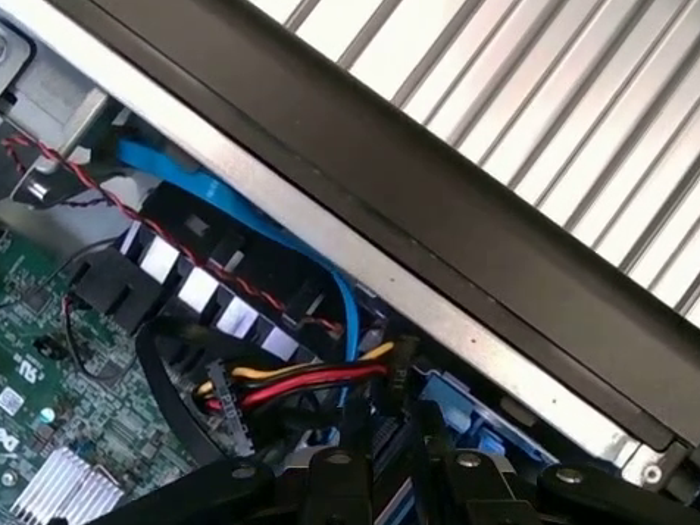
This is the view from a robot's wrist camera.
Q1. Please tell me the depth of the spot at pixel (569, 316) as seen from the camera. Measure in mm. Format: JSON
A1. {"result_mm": 161}

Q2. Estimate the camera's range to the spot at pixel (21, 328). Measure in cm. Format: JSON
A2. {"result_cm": 32}

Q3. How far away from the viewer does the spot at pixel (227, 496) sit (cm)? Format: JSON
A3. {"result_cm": 9}

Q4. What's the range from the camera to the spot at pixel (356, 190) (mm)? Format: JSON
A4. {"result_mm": 163}

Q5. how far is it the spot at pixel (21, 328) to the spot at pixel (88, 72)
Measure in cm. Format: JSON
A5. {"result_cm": 21}

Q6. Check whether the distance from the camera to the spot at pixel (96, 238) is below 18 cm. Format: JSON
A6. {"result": false}

